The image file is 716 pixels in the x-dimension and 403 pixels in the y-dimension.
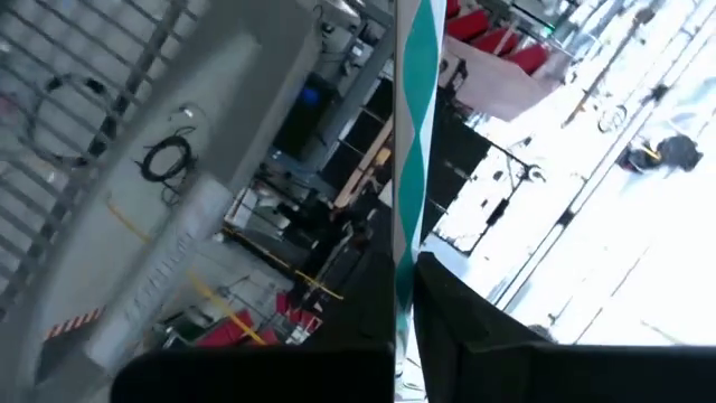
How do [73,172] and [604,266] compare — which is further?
[604,266]

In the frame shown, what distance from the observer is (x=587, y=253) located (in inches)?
125.34

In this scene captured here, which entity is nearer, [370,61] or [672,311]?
[370,61]

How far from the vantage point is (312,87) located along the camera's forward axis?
2.10 meters

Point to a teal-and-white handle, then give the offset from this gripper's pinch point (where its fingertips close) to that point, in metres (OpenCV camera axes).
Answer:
(408, 134), offset (0.001, -0.035, -0.023)

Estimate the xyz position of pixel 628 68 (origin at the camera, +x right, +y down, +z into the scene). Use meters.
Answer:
(2.522, -1.264, 3.361)

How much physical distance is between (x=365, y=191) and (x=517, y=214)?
4.863 ft

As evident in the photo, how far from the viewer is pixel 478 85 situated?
10.989ft

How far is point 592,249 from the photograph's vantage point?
3.18 m

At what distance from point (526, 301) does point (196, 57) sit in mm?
3566

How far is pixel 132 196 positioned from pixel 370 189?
2.45 metres

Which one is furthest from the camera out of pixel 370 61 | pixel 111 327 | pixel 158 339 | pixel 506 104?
pixel 506 104

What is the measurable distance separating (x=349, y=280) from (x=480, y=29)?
2.75m

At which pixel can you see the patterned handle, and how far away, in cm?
[405, 241], 9.3 cm

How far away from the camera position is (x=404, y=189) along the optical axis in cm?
9.0

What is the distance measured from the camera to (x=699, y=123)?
3193mm

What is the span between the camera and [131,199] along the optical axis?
0.527 ft

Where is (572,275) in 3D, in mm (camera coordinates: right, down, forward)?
(1887, 643, 3188)

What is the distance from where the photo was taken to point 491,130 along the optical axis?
346.9 cm
